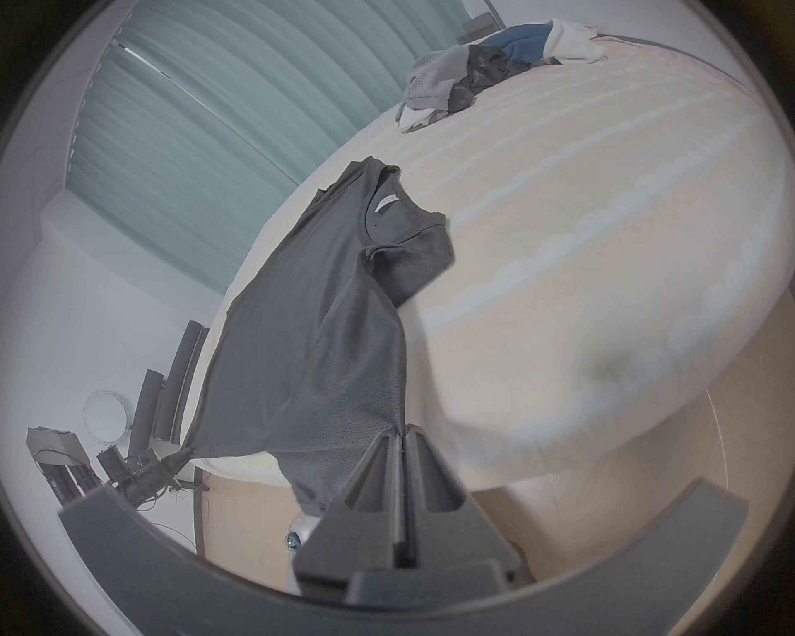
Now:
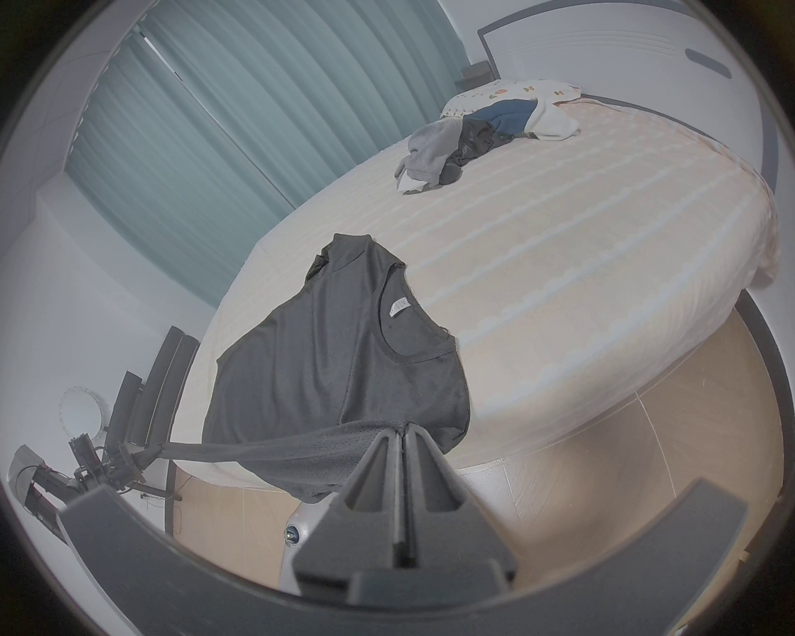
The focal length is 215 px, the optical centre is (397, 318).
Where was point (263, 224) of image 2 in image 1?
[269, 207]
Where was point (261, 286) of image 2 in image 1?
[258, 263]
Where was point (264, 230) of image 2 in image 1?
[271, 213]
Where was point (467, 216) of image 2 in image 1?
[489, 129]
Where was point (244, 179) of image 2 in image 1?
[245, 163]
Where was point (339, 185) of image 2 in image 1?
[341, 151]
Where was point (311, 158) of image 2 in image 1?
[311, 132]
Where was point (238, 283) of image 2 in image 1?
[242, 267]
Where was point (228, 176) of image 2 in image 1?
[228, 162]
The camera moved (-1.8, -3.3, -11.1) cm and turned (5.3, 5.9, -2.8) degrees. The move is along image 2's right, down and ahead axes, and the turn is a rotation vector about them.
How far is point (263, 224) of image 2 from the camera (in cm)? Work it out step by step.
Same point in image 1: (269, 207)
Lens distortion: too large to triangulate
Depth by eye ≈ 156.1 cm
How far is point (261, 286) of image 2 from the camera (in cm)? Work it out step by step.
Same point in image 1: (258, 263)
Lens distortion: too large to triangulate
Depth by eye ≈ 67.9 cm
